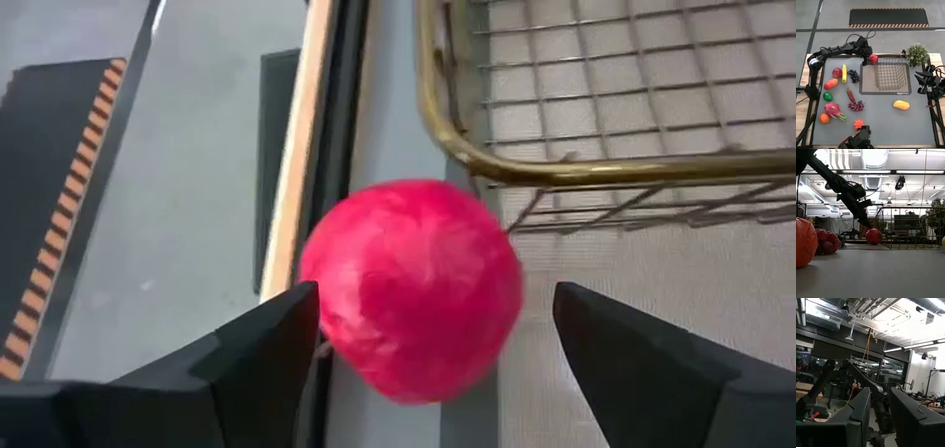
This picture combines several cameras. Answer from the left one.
the apple at (410, 289) depth (from camera): 115 mm
the apple at (410, 289) sideways distance from gripper: left by 7 mm
